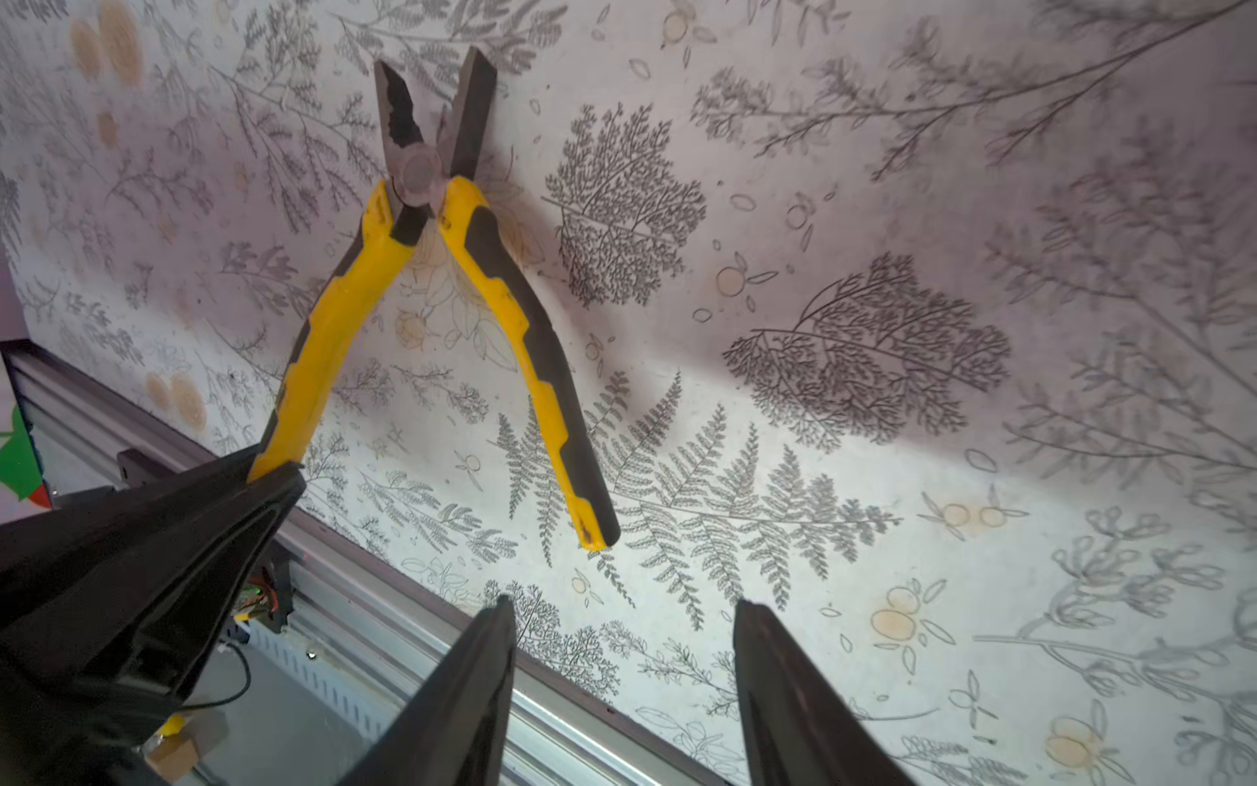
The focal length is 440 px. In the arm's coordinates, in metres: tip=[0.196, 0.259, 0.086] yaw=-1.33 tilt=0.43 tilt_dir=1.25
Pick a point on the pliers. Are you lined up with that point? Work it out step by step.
Pliers: at (425, 189)
Spot straight below the gripper: (697, 479)
Offset right in the picture ≈ -0.095 m
Offset up in the picture ≈ 0.097 m
Picture right, in the arm's axes = (cos(yaw), sin(yaw)) = (cos(-1.33), sin(-1.33)) = (0.238, -0.971)
Picture up, in the arm's axes = (-sin(yaw), cos(yaw)) = (0.971, 0.238)
Move = offset right × picture right + offset up × picture up = -0.095 × (0.238, -0.971) + 0.097 × (0.971, 0.238) = (0.072, 0.115) m
Target = tip + move = (0.196, 0.259) + (0.072, 0.115) = (0.268, 0.374) m
Distance to move = √(0.072² + 0.115²) = 0.136 m
Lined up (within 0.02 m)? 0.136 ≥ 0.02, so no
